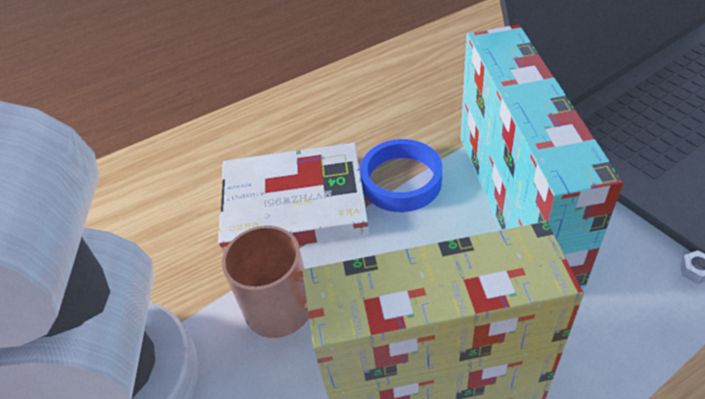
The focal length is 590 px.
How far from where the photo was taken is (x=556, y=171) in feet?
1.545

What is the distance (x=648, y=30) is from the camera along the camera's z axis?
0.749 m

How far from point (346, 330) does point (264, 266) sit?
257 mm

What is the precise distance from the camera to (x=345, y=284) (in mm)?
365

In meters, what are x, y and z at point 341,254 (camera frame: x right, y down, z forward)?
(-0.012, 0.058, 0.621)

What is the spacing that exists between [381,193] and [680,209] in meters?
0.307

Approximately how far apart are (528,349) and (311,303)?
5.81 inches

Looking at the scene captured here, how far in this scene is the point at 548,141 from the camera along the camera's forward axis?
1.619 feet

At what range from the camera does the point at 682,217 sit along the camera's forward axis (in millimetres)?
597

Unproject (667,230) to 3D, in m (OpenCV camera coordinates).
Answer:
(0.316, 0.031, 0.593)

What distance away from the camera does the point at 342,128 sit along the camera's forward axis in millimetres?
752

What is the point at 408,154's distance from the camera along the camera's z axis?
700 millimetres

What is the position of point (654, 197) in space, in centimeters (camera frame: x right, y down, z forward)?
(31.6, -0.2, 61.7)

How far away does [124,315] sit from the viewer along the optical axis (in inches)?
17.69

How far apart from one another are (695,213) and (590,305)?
157 mm

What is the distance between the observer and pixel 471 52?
1.980 feet
